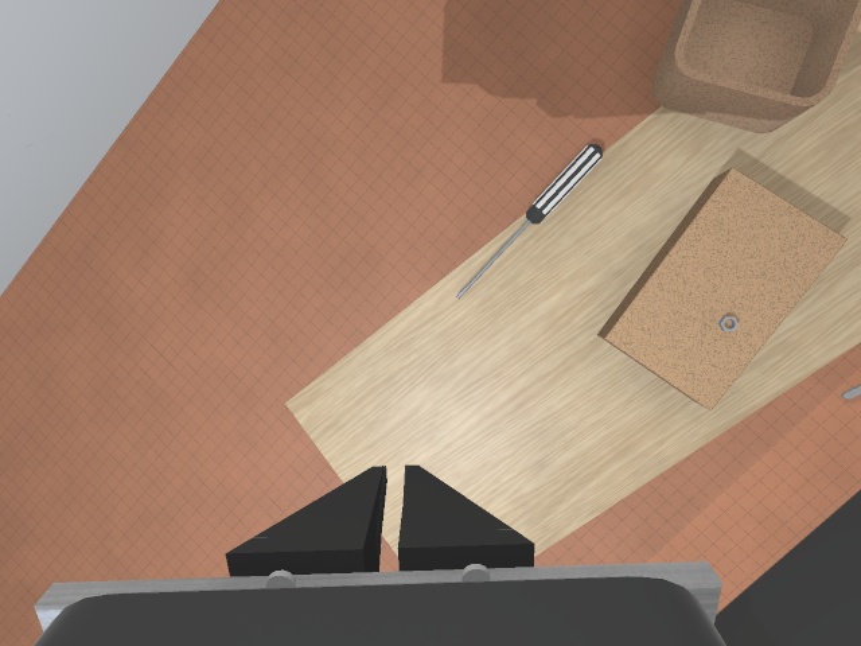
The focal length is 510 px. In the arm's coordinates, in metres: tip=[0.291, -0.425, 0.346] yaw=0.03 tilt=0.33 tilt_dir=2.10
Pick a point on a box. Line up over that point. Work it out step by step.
Box: pixel (717, 277)
Going straight down, the gripper lands at: (470, 357)
Gap right in the picture ≈ 0.171 m
Gap up in the picture ≈ 0.055 m
Picture right, in the arm's axes = (cos(yaw), sin(yaw)) = (cos(0.03), sin(0.03)) = (1.000, 0.030)
Picture up, in the arm's axes = (-sin(yaw), cos(yaw)) = (-0.030, 1.000)
Move = gap right × picture right + gap up × picture up = 0.171 × (1.000, 0.030) + 0.055 × (-0.030, 1.000) = (0.169, 0.060) m
Goal = tip + move = (0.291, -0.425) + (0.169, 0.060) = (0.460, -0.365) m
Distance to move = √(0.169² + 0.060²) = 0.179 m
Lined up already (within 0.02 m)? 0.179 ≥ 0.02, so no
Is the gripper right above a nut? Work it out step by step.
Nut: pixel (733, 323)
Going straight down, the gripper lands at: (470, 357)
Gap right in the picture ≈ 0.180 m
Gap up in the picture ≈ 0.024 m
Picture right, in the arm's axes = (cos(yaw), sin(yaw)) = (cos(0.03), sin(0.03)) = (1.000, 0.030)
Picture up, in the arm's axes = (-sin(yaw), cos(yaw)) = (-0.030, 1.000)
Move = gap right × picture right + gap up × picture up = 0.180 × (1.000, 0.030) + 0.024 × (-0.030, 1.000) = (0.179, 0.029) m
Goal = tip + move = (0.291, -0.425) + (0.179, 0.029) = (0.470, -0.396) m
Distance to move = √(0.179² + 0.029²) = 0.181 m
Lined up (within 0.02 m)? 0.181 ≥ 0.02, so no
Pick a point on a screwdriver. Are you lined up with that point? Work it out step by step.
Screwdriver: pixel (550, 198)
Going straight down, the gripper lands at: (470, 357)
Gap right in the picture ≈ 0.065 m
Gap up in the picture ≈ 0.118 m
Picture right, in the arm's axes = (cos(yaw), sin(yaw)) = (cos(0.03), sin(0.03)) = (1.000, 0.030)
Picture up, in the arm's axes = (-sin(yaw), cos(yaw)) = (-0.030, 1.000)
Move = gap right × picture right + gap up × picture up = 0.065 × (1.000, 0.030) + 0.118 × (-0.030, 1.000) = (0.061, 0.120) m
Goal = tip + move = (0.291, -0.425) + (0.061, 0.120) = (0.352, -0.305) m
Distance to move = √(0.061² + 0.120²) = 0.135 m
Lined up (within 0.02 m)? 0.135 ≥ 0.02, so no
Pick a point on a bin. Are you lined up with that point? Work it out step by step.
Bin: pixel (756, 55)
Going straight down, the gripper lands at: (470, 357)
Gap right in the picture ≈ 0.209 m
Gap up in the picture ≈ 0.211 m
Picture right, in the arm's axes = (cos(yaw), sin(yaw)) = (cos(0.03), sin(0.03)) = (1.000, 0.030)
Picture up, in the arm's axes = (-sin(yaw), cos(yaw)) = (-0.030, 1.000)
Move = gap right × picture right + gap up × picture up = 0.209 × (1.000, 0.030) + 0.211 × (-0.030, 1.000) = (0.203, 0.217) m
Goal = tip + move = (0.291, -0.425) + (0.203, 0.217) = (0.494, -0.208) m
Distance to move = √(0.203² + 0.217²) = 0.297 m
Lined up (within 0.02 m)? 0.297 ≥ 0.02, so no
